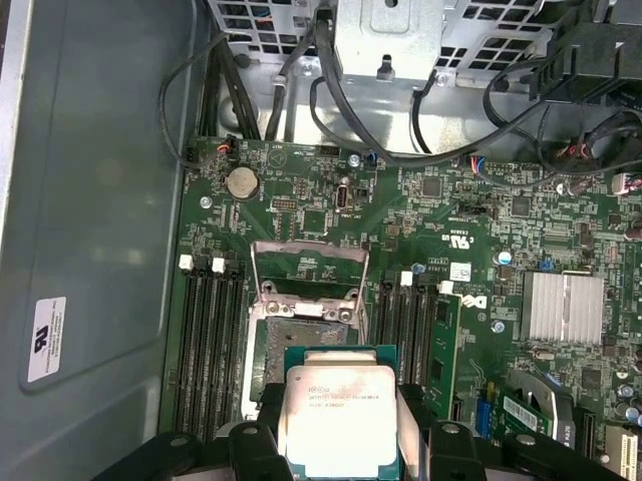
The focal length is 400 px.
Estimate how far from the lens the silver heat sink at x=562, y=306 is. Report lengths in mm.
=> 241 mm
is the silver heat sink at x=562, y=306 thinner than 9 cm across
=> Yes
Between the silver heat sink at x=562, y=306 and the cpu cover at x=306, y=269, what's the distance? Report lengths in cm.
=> 15.9 cm
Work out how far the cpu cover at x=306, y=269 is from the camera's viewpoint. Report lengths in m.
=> 0.258 m
